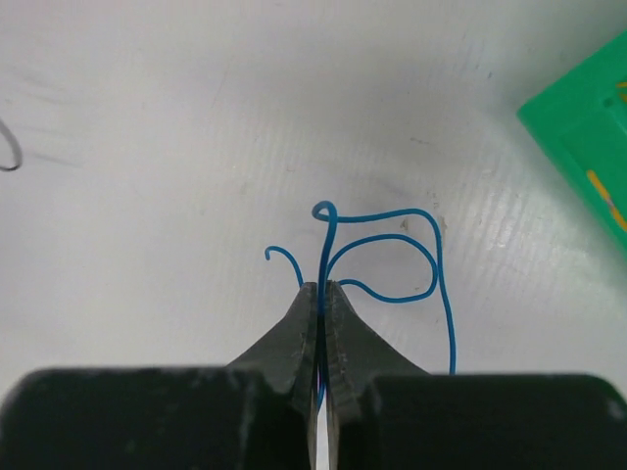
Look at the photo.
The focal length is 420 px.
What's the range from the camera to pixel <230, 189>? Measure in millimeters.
Around 205 millimeters

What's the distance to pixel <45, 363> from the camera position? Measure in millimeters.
Around 250 millimeters

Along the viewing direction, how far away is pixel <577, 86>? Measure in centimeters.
Around 12.4 centimeters

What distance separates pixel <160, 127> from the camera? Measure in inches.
Around 8.3 inches

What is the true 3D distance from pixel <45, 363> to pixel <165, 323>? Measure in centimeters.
Around 8.7 centimeters

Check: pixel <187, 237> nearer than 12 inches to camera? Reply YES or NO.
YES

